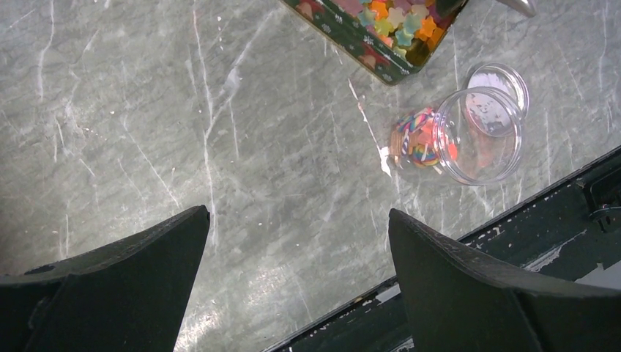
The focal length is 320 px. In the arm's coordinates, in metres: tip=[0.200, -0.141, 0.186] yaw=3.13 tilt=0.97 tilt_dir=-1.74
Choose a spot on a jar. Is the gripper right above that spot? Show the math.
Jar: at (455, 138)
Going straight down, the gripper lands at: (265, 205)
Offset right in the image ≈ 0.174 m
Offset up in the image ≈ 0.065 m
Image right, in the arm's axes = (cos(yaw), sin(yaw)) = (cos(3.13), sin(3.13)) = (-1.000, 0.012)
Image up, in the arm's axes = (-sin(yaw), cos(yaw)) = (-0.012, -1.000)
Move = offset right * image right + offset up * image up = 0.174 * (-1.000, 0.012) + 0.065 * (-0.012, -1.000) = (-0.175, -0.063) m
Goal = tip + move = (0.200, -0.141) + (-0.175, -0.063) = (0.025, -0.204) m
Length of the move = sqrt((-0.175)^2 + (-0.063)^2) = 0.186 m
Lined up (within 0.02 m)? 0.186 >= 0.02, so no
